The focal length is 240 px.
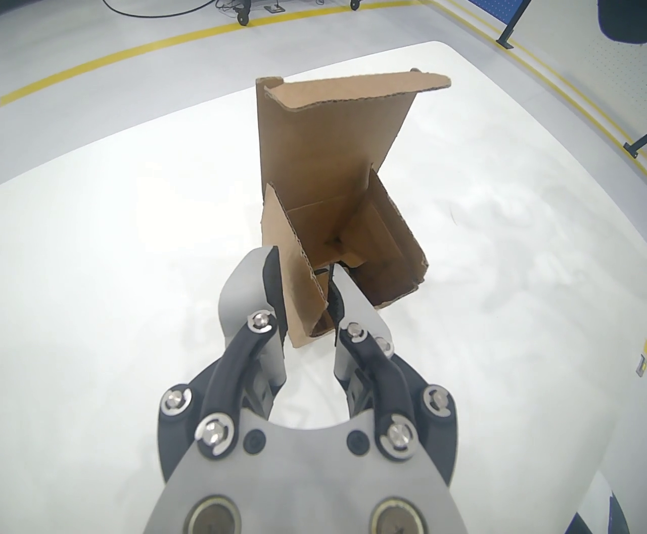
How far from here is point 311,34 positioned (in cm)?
151.6

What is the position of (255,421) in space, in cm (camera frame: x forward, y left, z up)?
(6.1, 1.4, -3.8)

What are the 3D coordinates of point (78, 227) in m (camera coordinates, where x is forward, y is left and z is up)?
(0.208, 0.209, 0.040)

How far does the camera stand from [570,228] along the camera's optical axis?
12.69 inches

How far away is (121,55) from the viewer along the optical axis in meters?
1.200

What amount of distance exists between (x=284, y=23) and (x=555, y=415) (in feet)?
7.467

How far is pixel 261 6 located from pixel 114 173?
225.1 cm

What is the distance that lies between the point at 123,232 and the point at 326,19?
7.535 ft

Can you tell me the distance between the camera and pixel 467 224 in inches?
11.37

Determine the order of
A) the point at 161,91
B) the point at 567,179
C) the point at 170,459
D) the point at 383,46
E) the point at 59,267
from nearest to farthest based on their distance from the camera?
1. the point at 170,459
2. the point at 59,267
3. the point at 567,179
4. the point at 161,91
5. the point at 383,46

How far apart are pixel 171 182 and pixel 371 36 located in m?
2.185

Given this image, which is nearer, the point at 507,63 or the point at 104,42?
the point at 104,42

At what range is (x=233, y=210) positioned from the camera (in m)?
0.241

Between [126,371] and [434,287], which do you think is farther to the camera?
[434,287]

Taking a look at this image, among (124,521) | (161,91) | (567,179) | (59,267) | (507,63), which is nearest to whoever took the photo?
(124,521)

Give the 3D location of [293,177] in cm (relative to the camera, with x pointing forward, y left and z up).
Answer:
(13.4, 0.9, 5.2)

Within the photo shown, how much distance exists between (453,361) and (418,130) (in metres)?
0.308

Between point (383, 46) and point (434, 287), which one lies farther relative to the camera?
point (383, 46)

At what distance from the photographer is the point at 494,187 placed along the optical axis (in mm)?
322

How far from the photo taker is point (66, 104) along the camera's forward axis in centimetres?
101.5

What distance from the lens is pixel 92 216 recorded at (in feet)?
0.701

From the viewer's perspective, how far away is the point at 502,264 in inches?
10.87

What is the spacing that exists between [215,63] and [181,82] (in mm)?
242
